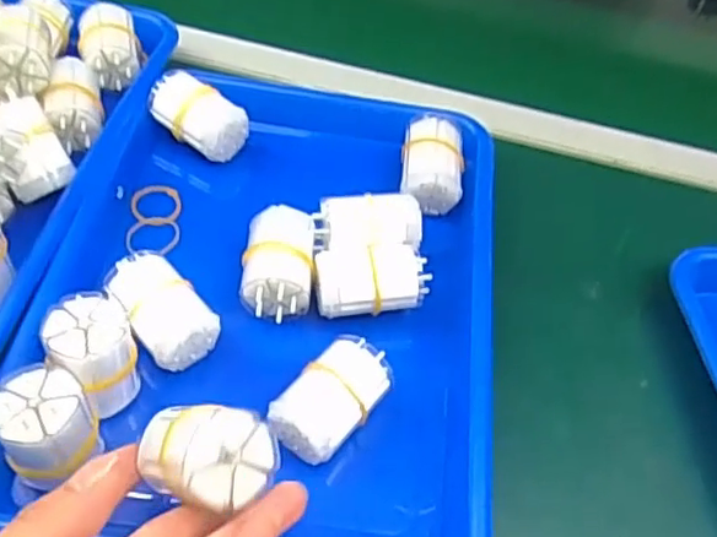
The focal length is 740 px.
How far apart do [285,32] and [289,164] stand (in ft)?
5.718

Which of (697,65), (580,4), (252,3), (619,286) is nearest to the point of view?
(619,286)

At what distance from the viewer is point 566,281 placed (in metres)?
0.490

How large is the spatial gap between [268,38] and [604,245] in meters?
1.845

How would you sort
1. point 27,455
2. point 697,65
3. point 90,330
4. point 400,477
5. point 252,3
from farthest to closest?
1. point 252,3
2. point 697,65
3. point 400,477
4. point 90,330
5. point 27,455

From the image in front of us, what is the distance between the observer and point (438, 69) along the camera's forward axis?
219.8 cm

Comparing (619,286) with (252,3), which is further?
(252,3)

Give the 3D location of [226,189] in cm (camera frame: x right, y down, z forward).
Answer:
(-9.3, -5.6, 52.3)

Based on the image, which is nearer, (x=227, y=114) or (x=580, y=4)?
(x=227, y=114)

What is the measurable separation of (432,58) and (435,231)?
5.760ft

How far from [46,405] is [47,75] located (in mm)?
247

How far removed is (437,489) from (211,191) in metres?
0.260

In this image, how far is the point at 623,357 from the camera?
447 mm

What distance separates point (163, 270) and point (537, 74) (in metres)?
1.774

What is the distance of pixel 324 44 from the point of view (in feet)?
7.043

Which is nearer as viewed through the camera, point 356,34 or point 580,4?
point 580,4

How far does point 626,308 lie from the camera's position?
0.471m

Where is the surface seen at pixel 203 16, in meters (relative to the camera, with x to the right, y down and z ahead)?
(-0.454, -0.737, 2.173)

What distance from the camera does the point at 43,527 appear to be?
221 millimetres

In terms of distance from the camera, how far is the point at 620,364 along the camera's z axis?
0.444m

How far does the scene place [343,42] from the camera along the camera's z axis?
2.124 metres

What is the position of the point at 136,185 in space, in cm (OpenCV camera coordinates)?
(-14.4, -5.4, 48.3)

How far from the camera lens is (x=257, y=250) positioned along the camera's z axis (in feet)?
1.418
